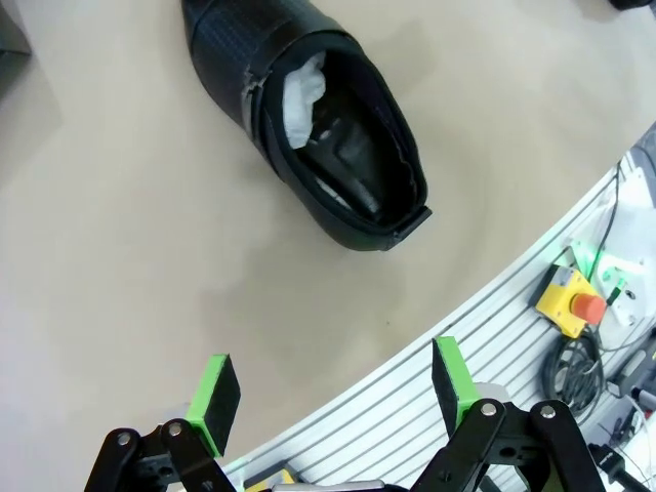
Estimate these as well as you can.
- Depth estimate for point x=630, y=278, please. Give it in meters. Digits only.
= 0.423
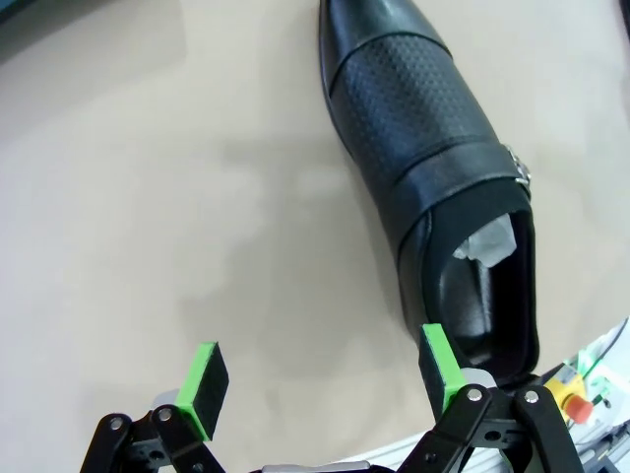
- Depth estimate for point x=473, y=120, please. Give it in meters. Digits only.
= 0.161
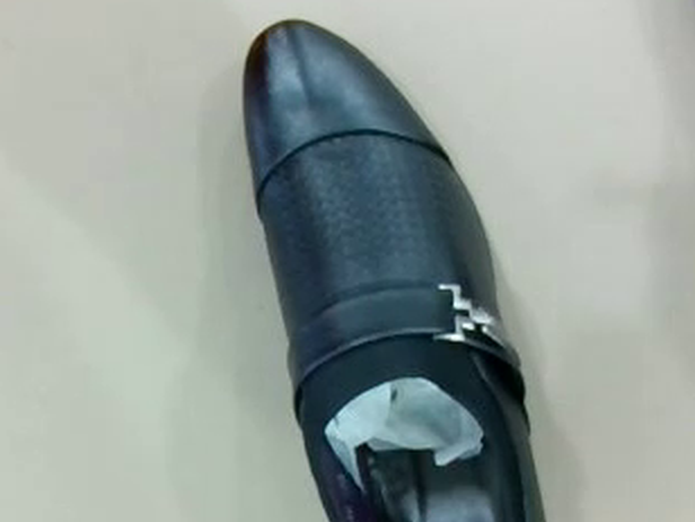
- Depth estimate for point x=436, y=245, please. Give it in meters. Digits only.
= 0.306
